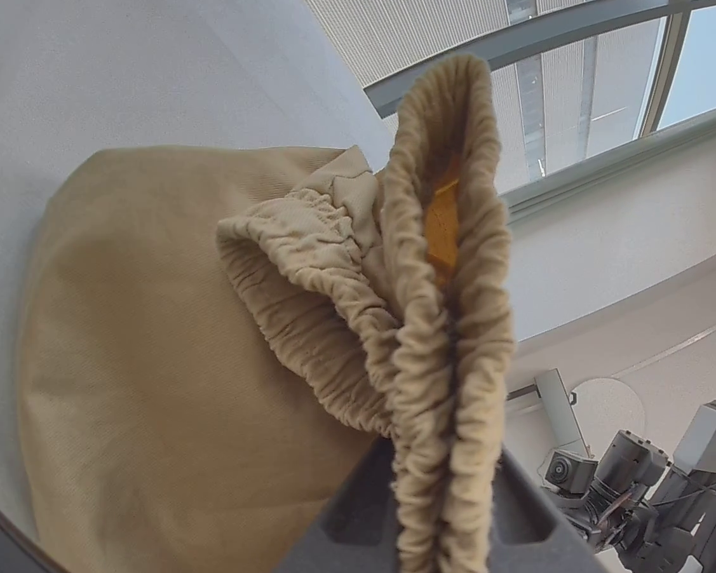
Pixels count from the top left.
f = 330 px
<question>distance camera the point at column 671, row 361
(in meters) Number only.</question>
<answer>1.748</answer>
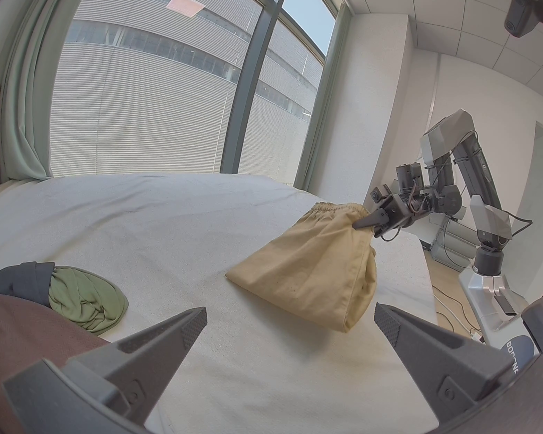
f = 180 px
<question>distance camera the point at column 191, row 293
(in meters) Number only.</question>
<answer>0.286</answer>
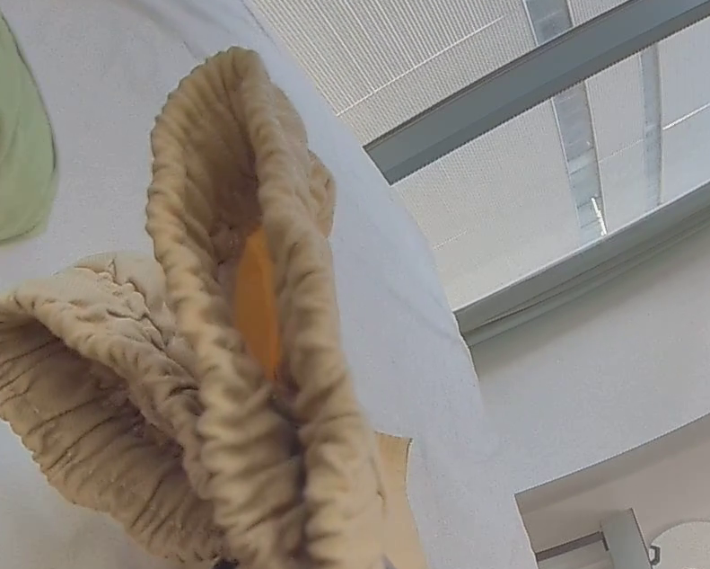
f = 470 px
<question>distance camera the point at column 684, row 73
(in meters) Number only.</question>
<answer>1.515</answer>
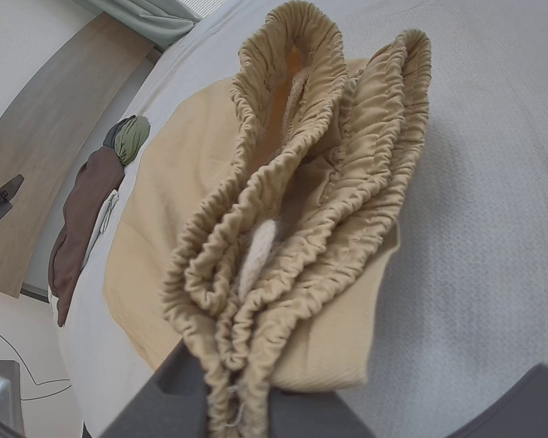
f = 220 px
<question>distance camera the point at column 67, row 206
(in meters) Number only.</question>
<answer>0.394</answer>
